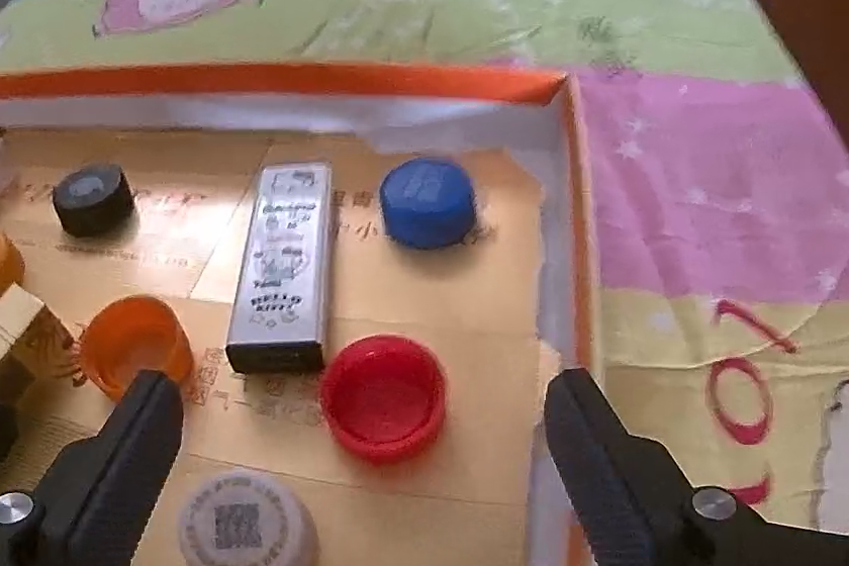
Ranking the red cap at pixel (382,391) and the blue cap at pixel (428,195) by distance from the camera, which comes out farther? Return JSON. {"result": "blue cap"}
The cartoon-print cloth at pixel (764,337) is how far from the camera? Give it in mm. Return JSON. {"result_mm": 158}
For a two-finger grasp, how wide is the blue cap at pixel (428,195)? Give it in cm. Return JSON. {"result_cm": 2.8}
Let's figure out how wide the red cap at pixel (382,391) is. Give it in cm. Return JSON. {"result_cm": 3.0}
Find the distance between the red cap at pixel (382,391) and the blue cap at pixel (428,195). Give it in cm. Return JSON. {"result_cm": 6.3}
